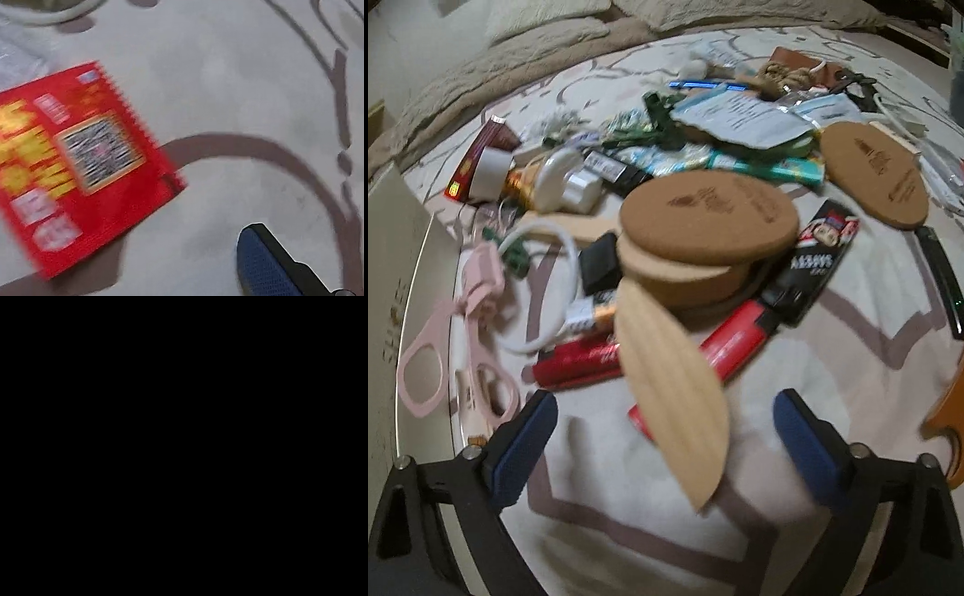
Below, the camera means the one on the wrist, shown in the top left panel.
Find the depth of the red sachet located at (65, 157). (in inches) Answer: About 4.3 in
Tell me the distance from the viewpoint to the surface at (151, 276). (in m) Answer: About 0.111 m
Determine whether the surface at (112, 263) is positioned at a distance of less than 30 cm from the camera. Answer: Yes
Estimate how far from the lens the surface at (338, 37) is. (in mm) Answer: About 241 mm
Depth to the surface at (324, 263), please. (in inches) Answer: About 5.5 in
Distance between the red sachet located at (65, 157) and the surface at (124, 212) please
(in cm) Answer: About 2.8 cm
